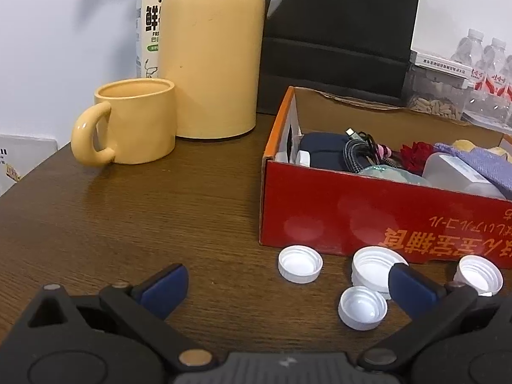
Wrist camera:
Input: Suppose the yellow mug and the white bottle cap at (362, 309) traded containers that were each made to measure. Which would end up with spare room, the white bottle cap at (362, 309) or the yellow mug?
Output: the white bottle cap
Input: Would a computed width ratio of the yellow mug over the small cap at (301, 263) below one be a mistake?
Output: yes
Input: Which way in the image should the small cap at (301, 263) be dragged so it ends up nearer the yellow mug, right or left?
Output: left
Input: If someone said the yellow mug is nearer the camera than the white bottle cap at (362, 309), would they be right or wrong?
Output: wrong
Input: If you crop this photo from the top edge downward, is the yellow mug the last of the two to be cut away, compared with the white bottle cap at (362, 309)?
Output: no
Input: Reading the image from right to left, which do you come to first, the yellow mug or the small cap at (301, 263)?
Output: the small cap
